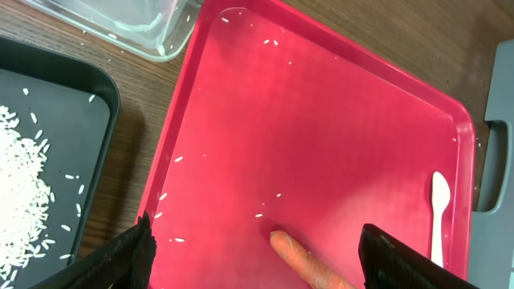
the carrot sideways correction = right 57 mm
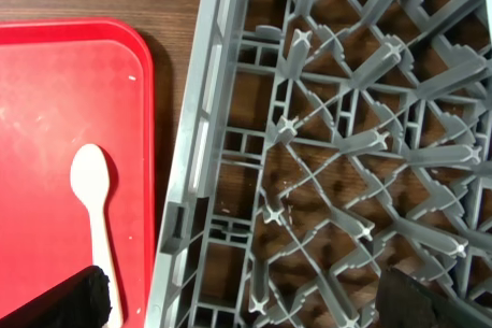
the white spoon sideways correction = left 132 mm
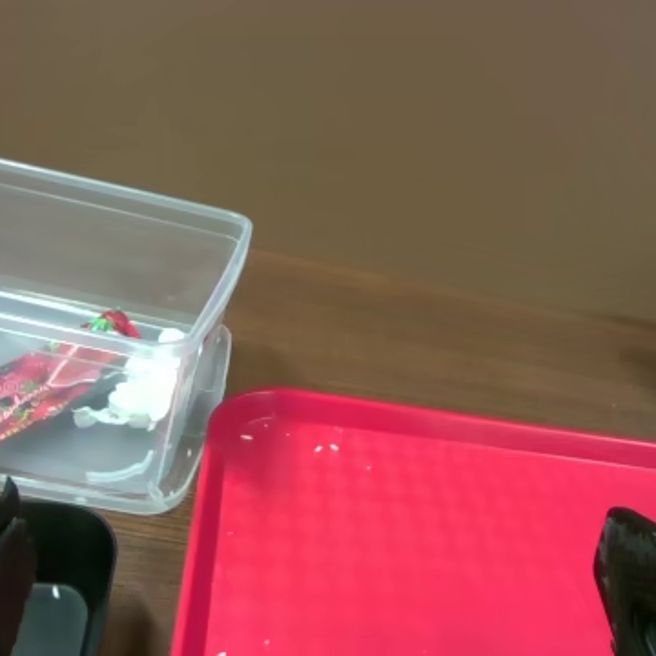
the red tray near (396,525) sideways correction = right 46 mm
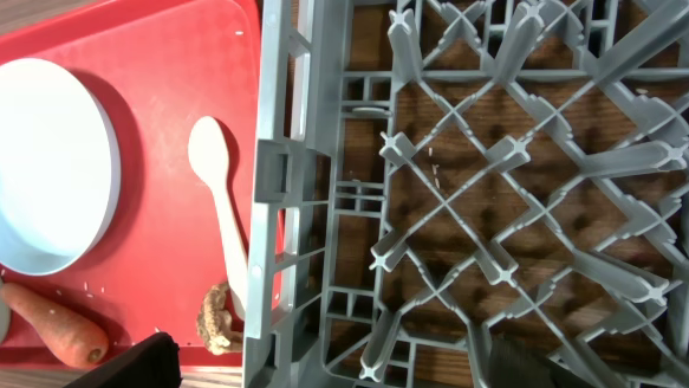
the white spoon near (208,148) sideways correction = left 96 mm
